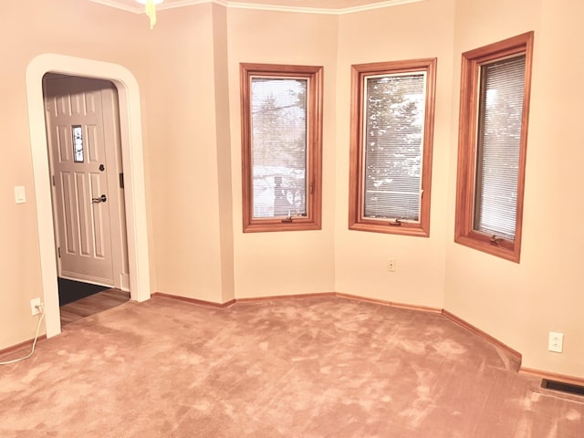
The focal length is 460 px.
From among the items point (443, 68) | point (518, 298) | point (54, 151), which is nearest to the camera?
point (518, 298)

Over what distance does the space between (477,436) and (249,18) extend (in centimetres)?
343

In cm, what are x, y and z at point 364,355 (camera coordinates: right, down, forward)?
(50, 94, 315)

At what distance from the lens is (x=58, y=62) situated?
332cm

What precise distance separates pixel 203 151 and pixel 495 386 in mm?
2766

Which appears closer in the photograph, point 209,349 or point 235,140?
point 209,349

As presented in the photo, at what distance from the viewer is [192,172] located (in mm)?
3979

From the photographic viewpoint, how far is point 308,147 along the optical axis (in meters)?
4.13

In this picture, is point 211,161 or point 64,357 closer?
point 64,357

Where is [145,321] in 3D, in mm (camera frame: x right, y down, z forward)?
(-1205, 844, 3770)

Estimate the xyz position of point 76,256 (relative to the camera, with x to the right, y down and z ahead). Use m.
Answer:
(-2.30, 0.40, 4.88)

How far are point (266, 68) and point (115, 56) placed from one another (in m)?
1.25

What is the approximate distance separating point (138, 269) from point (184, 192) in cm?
84

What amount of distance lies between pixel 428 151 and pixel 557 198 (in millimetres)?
1301

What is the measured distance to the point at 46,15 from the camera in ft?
10.6

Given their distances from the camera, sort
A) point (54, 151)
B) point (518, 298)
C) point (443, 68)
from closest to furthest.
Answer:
point (518, 298), point (443, 68), point (54, 151)

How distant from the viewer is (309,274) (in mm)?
4281

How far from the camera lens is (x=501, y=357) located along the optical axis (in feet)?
10.2

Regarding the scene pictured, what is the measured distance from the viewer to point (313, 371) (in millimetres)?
2922

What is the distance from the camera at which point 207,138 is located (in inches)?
152

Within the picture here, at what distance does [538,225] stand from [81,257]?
4.26m

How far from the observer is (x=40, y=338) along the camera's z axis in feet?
11.1
